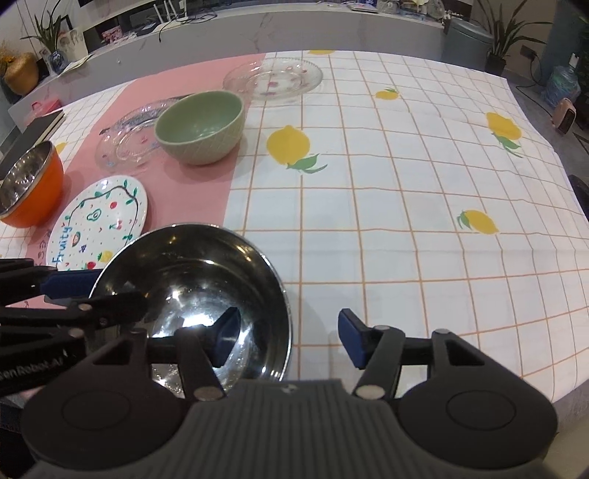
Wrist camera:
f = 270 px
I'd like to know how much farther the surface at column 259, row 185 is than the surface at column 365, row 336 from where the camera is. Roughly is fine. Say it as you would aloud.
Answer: seventeen centimetres
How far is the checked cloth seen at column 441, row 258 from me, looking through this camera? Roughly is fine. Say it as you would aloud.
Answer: twenty-two centimetres
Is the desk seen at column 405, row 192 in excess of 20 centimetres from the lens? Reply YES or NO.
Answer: YES
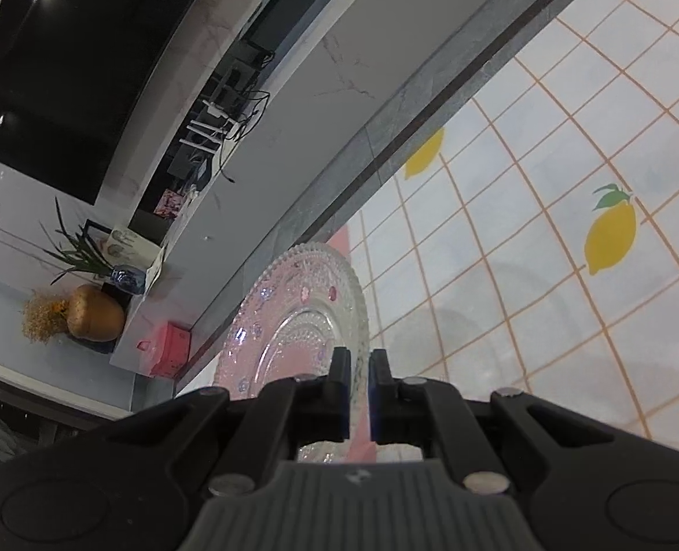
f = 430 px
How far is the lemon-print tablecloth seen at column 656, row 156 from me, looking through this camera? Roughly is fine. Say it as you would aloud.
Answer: eighteen centimetres
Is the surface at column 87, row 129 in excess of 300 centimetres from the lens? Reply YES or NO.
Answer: NO
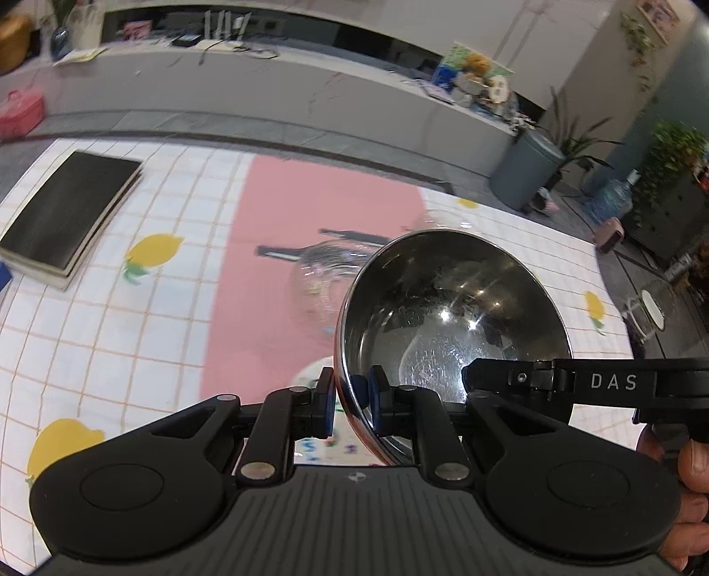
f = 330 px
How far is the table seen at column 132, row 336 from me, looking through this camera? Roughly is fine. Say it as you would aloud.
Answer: twenty-seven centimetres
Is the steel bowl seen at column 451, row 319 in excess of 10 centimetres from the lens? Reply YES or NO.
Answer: YES
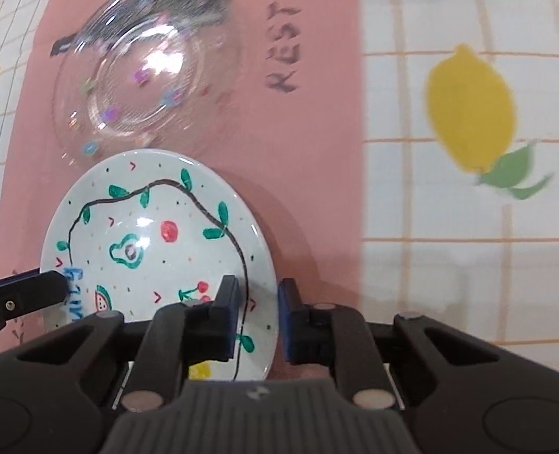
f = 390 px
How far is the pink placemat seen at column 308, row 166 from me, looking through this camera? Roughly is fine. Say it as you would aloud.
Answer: twenty centimetres
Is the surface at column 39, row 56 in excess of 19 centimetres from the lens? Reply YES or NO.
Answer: YES
